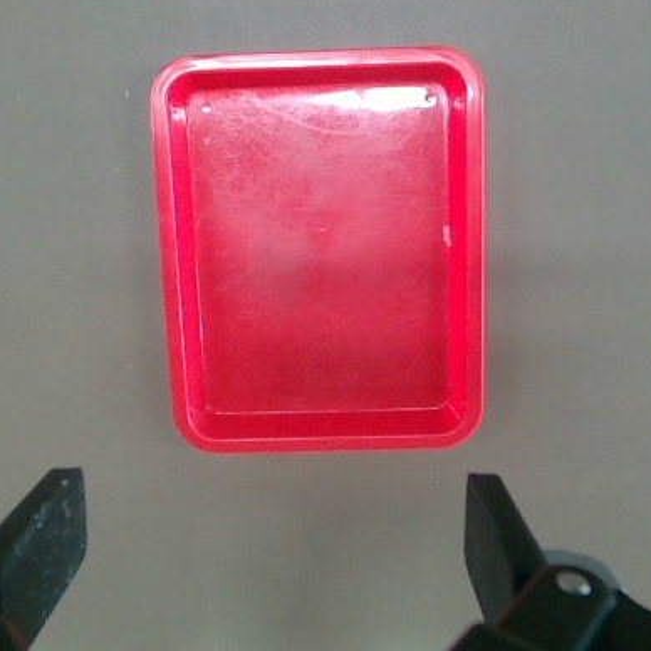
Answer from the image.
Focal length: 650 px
Moving forward 23 centimeters along where it's aimed, does the hand stay short of the glossy red tray near <319, 114>? Write 1 for yes and 0 for no.
1
You're trying to reach the glossy red tray near <319, 114>. Move left or right?
right
